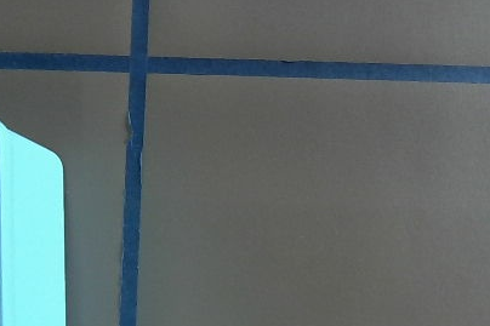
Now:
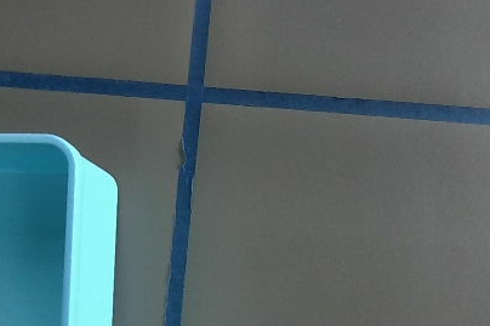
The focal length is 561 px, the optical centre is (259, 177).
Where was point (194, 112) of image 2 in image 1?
[139, 83]
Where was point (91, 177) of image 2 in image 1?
[24, 153]
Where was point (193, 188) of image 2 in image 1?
[142, 162]
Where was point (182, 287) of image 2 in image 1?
[136, 265]
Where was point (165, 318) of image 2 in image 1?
[120, 297]
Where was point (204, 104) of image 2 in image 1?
[149, 75]
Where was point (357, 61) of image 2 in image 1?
[305, 22]
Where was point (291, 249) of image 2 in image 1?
[247, 219]
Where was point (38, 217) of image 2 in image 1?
out of view
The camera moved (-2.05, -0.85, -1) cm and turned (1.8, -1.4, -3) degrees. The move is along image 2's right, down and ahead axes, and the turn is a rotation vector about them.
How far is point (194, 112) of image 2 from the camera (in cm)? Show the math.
Same point in image 1: (139, 83)
Lens distortion: small
Corrected for the turn = (139, 83) rotated by (-1.8, 1.4, 3) degrees = (158, 96)
Parallax in x = 158 − 194 = -36 px
Pixels from centre = 158 − 259 = -101 px
Depth = (focal length × move right − pixels from centre × move ahead) / parallax = (561 × (-2.05) − (-101) × (-1)) / (-36) = (-1150.05 − 101) / (-36) = -1251.05 / (-36) = 34.8 cm
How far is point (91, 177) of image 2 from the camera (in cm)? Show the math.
Same point in image 1: (24, 153)
Lens distortion: small
Corrected for the turn = (24, 153) rotated by (-1.8, 1.4, 3) degrees = (41, 159)
Parallax in x = 41 − 91 = -50 px
Pixels from centre = 41 − 259 = -218 px
Depth = (focal length × move right − pixels from centre × move ahead) / parallax = (561 × (-2.05) − (-218) × (-1)) / (-50) = (-1150.05 − 218) / (-50) = -1368.05 / (-50) = 27.4 cm
